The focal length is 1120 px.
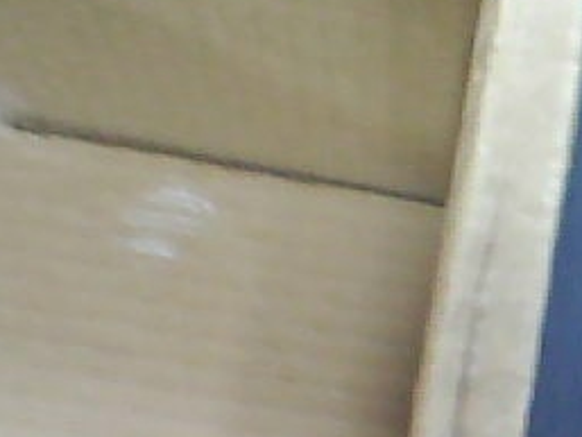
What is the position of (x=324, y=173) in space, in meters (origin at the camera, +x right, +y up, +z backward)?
(0.010, 0.013, -0.326)

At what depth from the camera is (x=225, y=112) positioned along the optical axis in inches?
12.08

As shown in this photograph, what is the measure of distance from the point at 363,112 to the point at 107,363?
0.324 ft

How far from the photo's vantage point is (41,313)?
324mm

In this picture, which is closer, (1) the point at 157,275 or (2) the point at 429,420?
(2) the point at 429,420

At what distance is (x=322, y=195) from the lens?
330 millimetres

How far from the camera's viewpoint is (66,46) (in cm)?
29.8

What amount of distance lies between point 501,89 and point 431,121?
178mm

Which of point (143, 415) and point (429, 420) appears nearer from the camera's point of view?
point (429, 420)

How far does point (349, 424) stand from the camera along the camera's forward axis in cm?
29.5

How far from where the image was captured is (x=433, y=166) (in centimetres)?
31.5

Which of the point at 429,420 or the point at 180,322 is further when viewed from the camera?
the point at 180,322

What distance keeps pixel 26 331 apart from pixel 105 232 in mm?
36

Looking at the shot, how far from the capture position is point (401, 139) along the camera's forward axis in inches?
11.82

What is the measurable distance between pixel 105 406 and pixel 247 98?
0.091m

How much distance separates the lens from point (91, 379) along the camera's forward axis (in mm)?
312

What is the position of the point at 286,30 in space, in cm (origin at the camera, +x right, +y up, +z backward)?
(-0.1, 4.4, -26.6)

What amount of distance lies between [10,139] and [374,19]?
141 millimetres

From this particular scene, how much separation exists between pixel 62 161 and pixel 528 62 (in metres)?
0.245

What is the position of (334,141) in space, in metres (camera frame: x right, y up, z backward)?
(0.012, 0.021, -0.307)

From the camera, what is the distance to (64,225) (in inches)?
13.13
